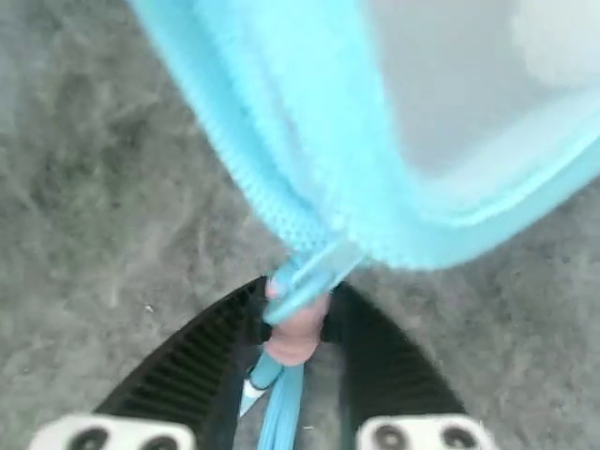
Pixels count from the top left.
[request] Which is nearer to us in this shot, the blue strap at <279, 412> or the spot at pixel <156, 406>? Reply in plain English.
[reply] Looking at the blue strap at <279, 412> and the spot at pixel <156, 406>, the camera sits closer to the spot at pixel <156, 406>.
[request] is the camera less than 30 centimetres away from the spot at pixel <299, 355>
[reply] yep
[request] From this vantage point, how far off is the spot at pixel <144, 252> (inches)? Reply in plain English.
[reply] Seen from the camera, the spot at pixel <144, 252> lies at a depth of 4.9 inches.
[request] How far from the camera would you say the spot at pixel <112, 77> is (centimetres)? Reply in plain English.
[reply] From where the picture was taken, the spot at pixel <112, 77> is about 11.3 centimetres away.
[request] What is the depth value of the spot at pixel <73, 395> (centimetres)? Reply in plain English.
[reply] The estimated depth of the spot at pixel <73, 395> from the camera is 13.2 centimetres.
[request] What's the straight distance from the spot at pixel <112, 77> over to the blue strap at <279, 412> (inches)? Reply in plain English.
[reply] Straight-line distance, the spot at pixel <112, 77> to the blue strap at <279, 412>: 4.3 inches.
